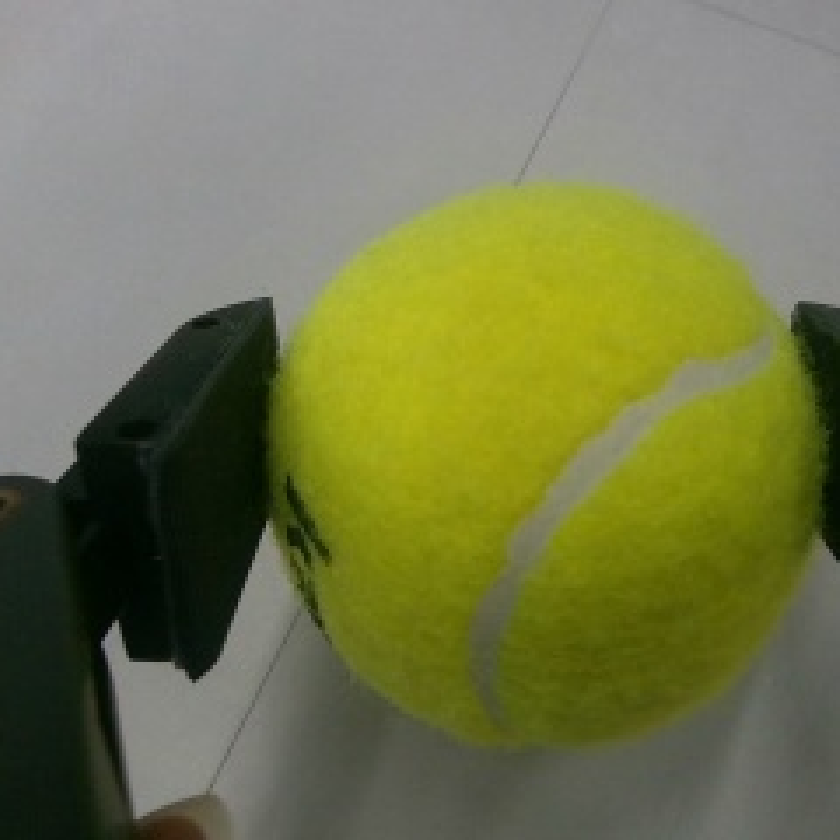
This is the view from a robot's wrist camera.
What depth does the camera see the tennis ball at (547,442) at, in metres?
0.07
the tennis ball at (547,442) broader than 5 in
no
